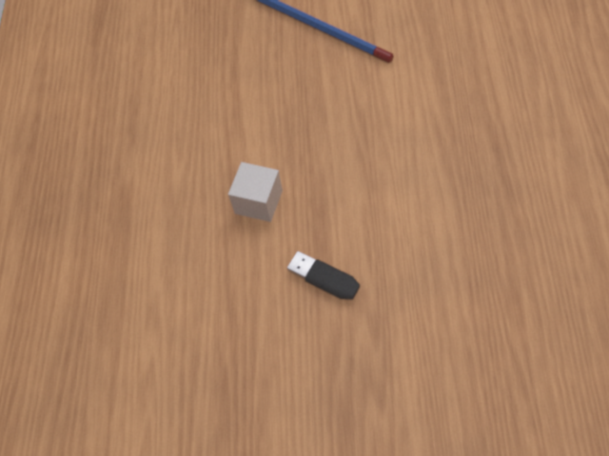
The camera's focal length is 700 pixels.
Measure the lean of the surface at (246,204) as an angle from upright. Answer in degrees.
around 0°
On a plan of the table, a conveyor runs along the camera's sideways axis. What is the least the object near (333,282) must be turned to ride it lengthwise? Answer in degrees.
around 30°
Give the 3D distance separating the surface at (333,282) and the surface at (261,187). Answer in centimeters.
around 6.9 centimetres
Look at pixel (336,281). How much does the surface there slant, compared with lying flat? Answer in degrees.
around 1°
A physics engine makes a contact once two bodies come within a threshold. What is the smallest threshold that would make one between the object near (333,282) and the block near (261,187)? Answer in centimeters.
around 2.8 centimetres
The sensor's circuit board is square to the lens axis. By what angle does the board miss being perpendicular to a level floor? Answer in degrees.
around 62°
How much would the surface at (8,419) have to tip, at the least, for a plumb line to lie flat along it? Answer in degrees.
around 90°
